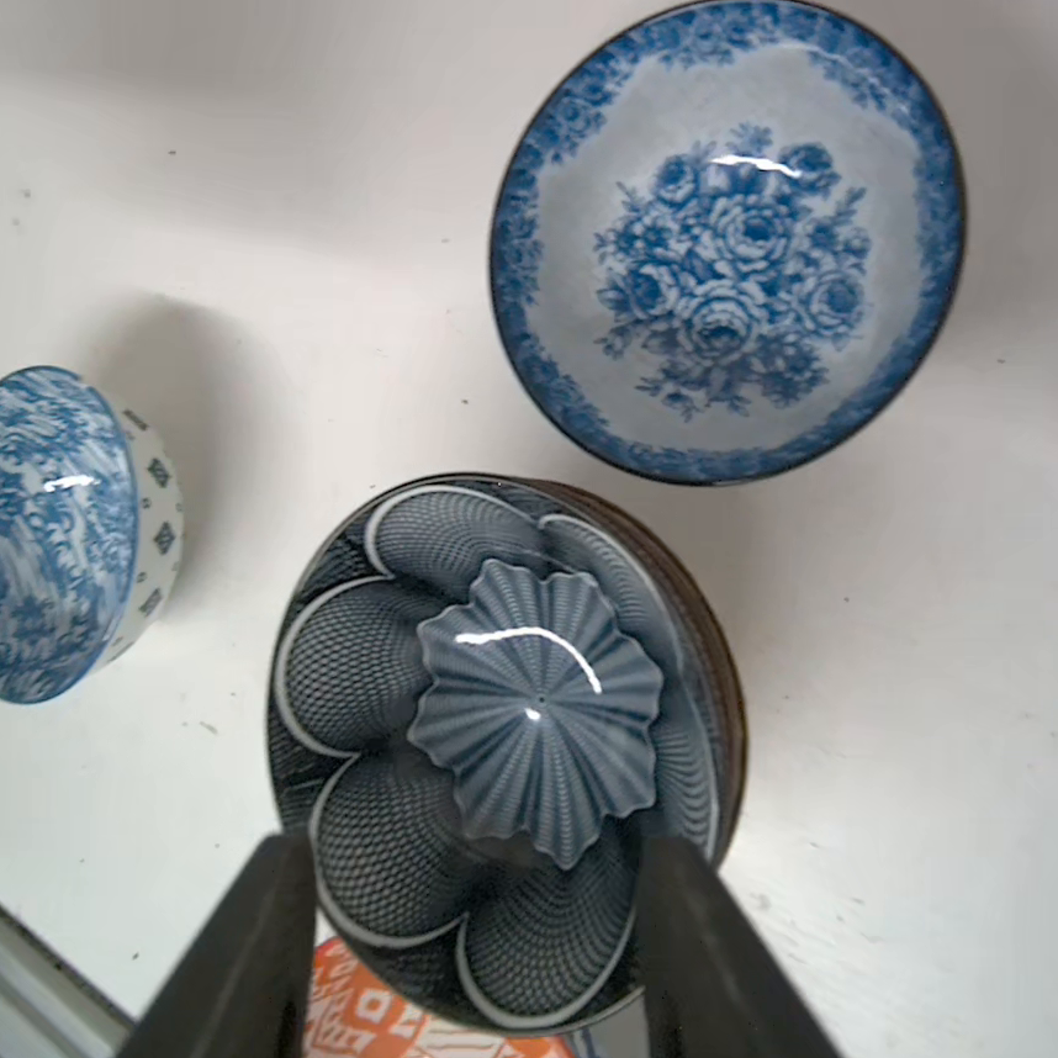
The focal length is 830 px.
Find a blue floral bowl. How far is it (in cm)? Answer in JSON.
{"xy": [504, 687], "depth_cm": 22.9}
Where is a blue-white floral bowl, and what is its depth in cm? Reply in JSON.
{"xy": [726, 220], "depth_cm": 25.1}
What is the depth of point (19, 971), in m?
0.370
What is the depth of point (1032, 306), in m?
0.222
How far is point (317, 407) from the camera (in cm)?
32.6
